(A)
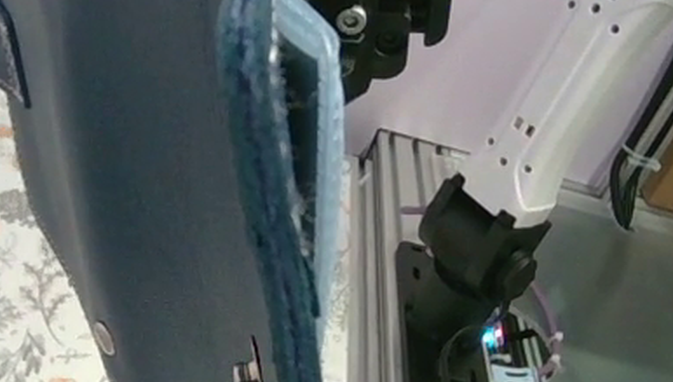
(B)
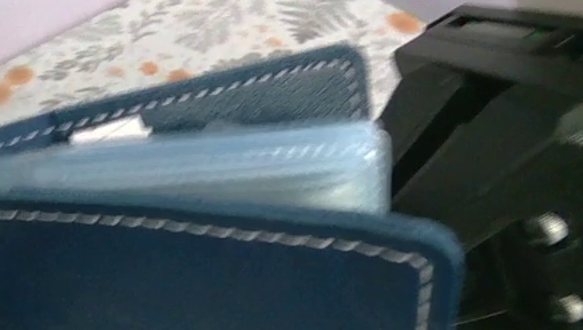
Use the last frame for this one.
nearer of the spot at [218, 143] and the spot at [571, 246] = the spot at [218, 143]
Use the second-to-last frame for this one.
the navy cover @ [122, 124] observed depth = 10.2cm
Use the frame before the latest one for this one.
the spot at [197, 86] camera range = 8.4cm
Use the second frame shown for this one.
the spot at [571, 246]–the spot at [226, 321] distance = 7.1cm
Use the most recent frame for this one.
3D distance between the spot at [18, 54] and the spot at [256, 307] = 63.9cm
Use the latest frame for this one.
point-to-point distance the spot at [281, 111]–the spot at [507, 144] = 4.1cm
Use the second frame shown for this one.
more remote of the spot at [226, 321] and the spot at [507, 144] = the spot at [507, 144]
